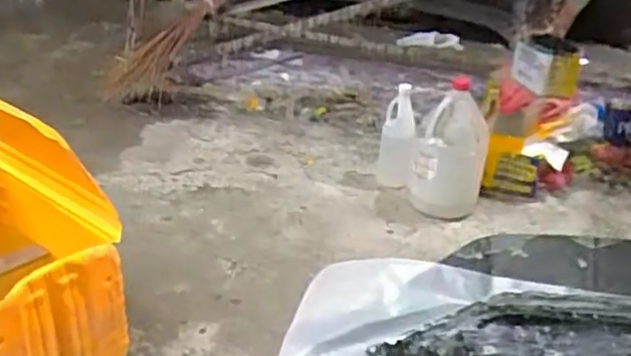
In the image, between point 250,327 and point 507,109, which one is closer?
point 250,327

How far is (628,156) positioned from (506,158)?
21.30 inches

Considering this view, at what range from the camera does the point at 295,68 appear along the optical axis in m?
2.47

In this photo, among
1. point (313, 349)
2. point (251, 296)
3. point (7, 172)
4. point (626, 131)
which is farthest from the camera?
point (626, 131)

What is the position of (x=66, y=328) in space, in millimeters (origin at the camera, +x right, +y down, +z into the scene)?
(-334, 202, 852)

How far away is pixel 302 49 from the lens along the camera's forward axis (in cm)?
260.1

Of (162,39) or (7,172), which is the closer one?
(7,172)

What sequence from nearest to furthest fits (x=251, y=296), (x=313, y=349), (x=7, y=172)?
(x=313, y=349), (x=7, y=172), (x=251, y=296)

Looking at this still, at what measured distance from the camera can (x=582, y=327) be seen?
66.1 cm

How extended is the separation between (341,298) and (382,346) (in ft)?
0.25

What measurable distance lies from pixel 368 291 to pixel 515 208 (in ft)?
3.29

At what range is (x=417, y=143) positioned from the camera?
148.6cm

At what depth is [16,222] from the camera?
41.94 inches

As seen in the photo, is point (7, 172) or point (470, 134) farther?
point (470, 134)

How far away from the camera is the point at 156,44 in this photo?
1763 mm

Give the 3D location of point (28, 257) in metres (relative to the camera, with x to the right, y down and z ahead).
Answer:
(-0.466, 0.130, 1.030)

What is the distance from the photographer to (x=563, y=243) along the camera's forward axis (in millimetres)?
747

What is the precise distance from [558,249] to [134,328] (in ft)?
2.27

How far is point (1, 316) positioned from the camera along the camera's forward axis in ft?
2.46

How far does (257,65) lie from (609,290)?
187.6 centimetres

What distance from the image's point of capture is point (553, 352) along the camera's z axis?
0.62 meters

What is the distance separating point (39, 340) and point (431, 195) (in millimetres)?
986

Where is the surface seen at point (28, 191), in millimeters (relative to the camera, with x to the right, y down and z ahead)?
(-464, 22, 1025)
